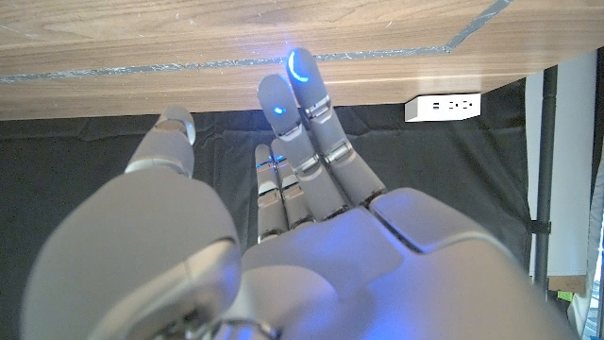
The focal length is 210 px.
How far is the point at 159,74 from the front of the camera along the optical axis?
0.34m

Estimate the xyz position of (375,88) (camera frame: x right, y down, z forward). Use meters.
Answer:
(0.157, -0.161, 0.427)

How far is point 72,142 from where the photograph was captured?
617 mm

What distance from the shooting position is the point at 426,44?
271mm

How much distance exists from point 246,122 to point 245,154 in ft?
0.26

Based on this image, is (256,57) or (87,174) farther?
(87,174)

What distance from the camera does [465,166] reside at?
51.8 centimetres

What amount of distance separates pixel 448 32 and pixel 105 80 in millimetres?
514

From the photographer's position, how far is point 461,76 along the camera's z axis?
37.9 cm

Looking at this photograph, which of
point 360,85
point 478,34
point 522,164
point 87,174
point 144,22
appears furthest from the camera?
point 87,174

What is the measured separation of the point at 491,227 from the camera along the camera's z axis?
497 mm

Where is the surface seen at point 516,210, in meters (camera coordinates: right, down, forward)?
(0.499, 0.074, 0.481)

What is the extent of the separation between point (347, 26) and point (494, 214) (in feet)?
1.77

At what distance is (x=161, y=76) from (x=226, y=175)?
28.0cm

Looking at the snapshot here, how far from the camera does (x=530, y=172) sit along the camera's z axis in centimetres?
46.2

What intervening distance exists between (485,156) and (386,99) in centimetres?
26.7

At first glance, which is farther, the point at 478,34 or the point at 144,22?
the point at 478,34

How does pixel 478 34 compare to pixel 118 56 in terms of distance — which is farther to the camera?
pixel 118 56

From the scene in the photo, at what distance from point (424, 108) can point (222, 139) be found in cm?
50.7

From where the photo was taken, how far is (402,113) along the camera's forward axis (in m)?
0.55

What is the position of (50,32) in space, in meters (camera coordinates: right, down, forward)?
(-0.268, -0.142, 0.230)

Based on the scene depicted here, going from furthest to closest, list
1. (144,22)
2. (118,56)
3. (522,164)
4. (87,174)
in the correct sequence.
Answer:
1. (87,174)
2. (522,164)
3. (118,56)
4. (144,22)

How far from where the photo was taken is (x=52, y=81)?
355 mm
